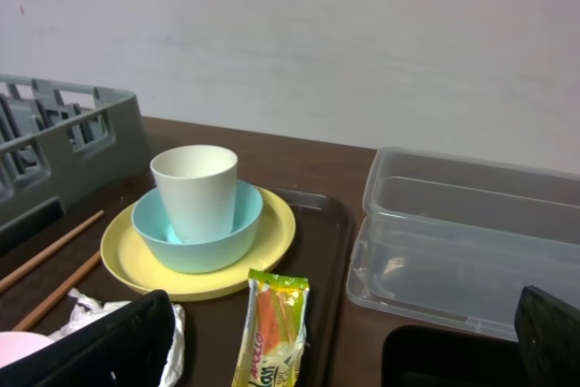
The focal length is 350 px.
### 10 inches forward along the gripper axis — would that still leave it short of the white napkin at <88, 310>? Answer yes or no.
no

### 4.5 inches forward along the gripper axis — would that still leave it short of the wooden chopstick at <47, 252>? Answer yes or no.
yes

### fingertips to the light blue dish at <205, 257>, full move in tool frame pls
left by 4.5 inches / down by 4.1 inches / forward by 7.0 inches

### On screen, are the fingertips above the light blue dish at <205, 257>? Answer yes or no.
no

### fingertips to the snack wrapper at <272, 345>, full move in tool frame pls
left by 1.9 inches / down by 5.2 inches / forward by 4.3 inches

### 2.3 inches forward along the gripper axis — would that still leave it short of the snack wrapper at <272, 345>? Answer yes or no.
yes

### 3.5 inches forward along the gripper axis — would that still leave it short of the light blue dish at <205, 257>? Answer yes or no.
yes

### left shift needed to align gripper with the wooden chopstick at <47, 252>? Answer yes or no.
yes

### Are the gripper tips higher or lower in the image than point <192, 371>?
higher

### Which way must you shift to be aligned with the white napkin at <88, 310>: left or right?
left

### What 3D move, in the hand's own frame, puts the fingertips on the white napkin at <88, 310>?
left by 7.6 inches / down by 4.9 inches / forward by 5.2 inches

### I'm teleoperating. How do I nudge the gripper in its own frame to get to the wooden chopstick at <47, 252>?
left by 10.9 inches / down by 4.6 inches / forward by 7.9 inches

